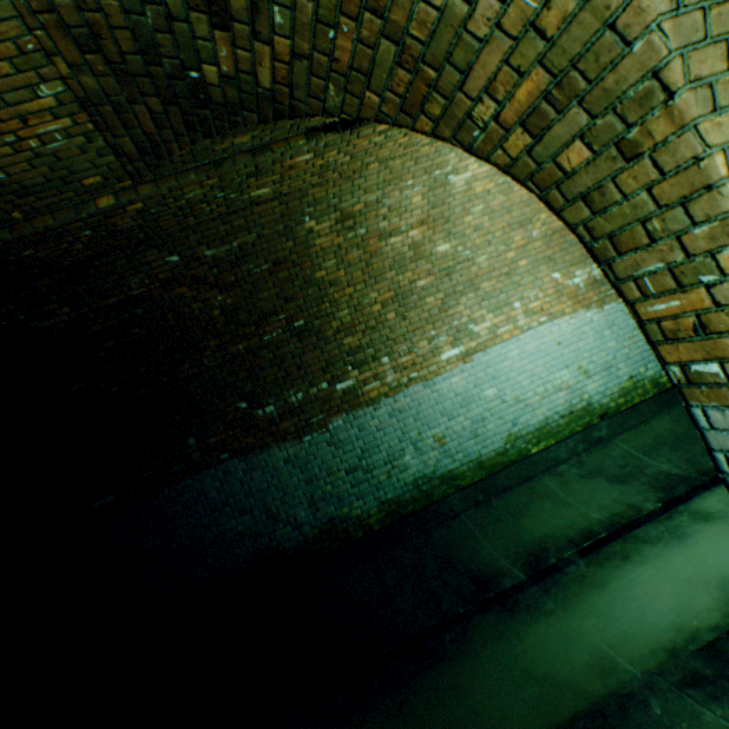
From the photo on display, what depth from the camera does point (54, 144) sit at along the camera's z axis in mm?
2512

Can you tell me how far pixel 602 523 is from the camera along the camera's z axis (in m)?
5.36

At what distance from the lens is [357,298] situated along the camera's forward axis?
598cm

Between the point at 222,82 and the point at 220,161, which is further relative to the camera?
the point at 220,161

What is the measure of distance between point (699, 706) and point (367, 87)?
4100 millimetres

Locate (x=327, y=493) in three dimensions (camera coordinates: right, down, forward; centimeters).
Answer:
(-52, 172, 605)

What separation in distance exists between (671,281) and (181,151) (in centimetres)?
293

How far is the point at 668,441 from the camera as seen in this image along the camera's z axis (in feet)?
21.1

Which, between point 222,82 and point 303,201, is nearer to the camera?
point 222,82

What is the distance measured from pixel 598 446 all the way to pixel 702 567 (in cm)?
244

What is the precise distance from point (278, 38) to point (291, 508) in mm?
5309

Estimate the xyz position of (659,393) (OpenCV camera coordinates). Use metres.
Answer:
(4.45, 0.42, 7.06)

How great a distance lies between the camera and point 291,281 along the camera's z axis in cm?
548

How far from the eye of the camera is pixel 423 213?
5.69 m

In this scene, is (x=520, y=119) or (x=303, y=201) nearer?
(x=520, y=119)

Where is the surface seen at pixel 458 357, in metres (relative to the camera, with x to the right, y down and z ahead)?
(1.34, -0.12, 6.51)

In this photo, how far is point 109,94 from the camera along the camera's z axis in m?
2.29

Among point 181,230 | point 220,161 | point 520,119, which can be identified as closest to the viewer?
point 520,119

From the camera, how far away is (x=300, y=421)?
6.01m

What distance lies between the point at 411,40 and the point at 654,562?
509cm

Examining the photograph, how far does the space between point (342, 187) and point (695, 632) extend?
501 centimetres

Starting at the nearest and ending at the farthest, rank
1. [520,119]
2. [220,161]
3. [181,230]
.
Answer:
[520,119] < [220,161] < [181,230]

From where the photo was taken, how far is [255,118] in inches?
98.2
